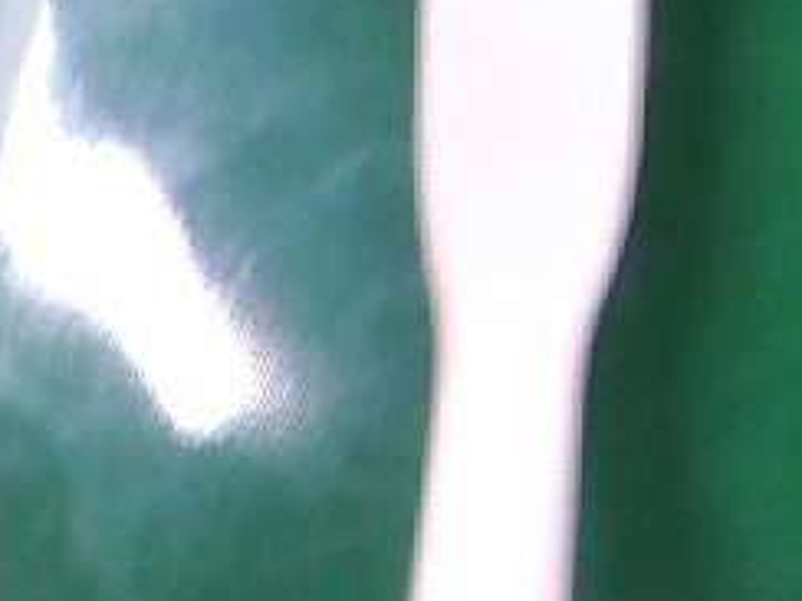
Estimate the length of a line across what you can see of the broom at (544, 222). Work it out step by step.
Real size ≈ 3.5 cm
Endpoints: (418, 216), (625, 227)
Apparent size = √((625 - 418)² + (227 - 216)²) = 207 px
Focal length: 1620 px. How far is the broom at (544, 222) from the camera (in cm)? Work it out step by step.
Distance = focal length · real size / apparent size = 1620 · 3.5 / 207 = 27.4 cm
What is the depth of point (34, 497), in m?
0.324
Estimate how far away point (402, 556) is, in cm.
31.6
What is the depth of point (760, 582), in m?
0.309
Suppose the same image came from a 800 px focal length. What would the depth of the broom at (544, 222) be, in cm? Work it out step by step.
Distance = focal length · real size / apparent size = 800 · 3.5 / 207 = 13.5 cm
